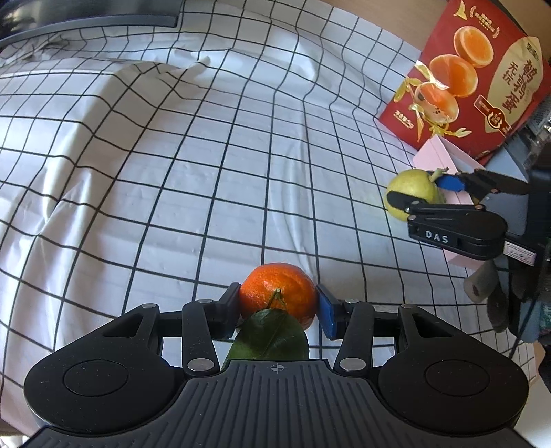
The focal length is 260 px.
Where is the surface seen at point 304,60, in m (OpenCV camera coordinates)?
(0.044, -0.256, 0.335)

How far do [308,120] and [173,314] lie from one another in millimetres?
322

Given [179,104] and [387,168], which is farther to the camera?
[387,168]

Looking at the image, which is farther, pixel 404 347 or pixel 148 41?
pixel 148 41

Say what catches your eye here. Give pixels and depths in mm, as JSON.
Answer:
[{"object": "bright orange mandarin", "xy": [278, 293], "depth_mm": 126}, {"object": "dark green leaf", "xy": [272, 336], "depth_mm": 98}, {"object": "checked cloth", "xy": [172, 179], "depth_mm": 216}]

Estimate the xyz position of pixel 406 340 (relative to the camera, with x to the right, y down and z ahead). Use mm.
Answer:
(40, 35, 66)

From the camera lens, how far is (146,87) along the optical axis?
0.247 meters

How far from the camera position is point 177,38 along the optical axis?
301 mm

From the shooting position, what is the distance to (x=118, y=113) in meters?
0.217

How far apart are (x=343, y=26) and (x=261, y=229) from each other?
0.386 metres

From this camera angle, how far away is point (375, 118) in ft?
1.396

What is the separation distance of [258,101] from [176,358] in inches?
12.83

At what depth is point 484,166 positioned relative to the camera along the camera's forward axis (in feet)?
1.399

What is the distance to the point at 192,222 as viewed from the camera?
7.85 inches

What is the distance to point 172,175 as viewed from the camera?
21.8cm

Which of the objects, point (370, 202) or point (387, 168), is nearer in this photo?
point (370, 202)

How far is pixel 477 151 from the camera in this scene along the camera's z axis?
364mm

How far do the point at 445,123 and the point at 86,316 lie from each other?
532mm
